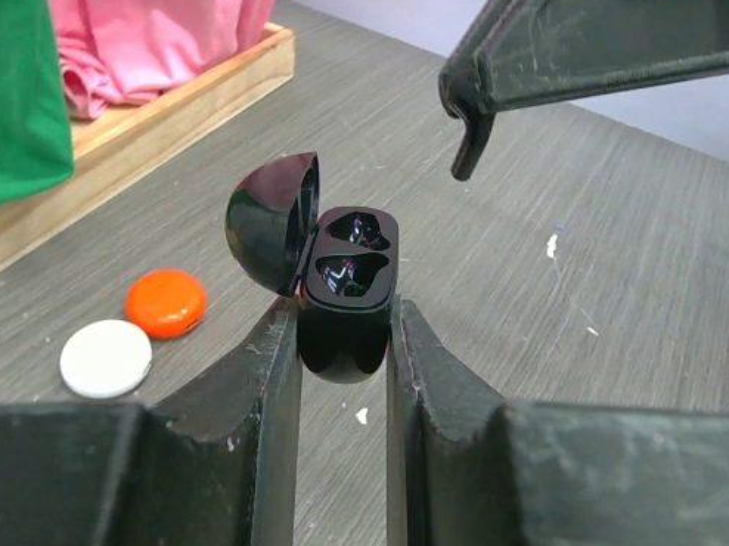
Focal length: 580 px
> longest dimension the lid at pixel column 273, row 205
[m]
0.029 m
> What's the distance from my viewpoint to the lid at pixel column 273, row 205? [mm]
118 mm
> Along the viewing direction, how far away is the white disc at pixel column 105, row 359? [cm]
32.8 cm
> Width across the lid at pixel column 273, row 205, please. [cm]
1.9 cm
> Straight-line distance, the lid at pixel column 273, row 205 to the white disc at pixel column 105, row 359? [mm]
254 mm
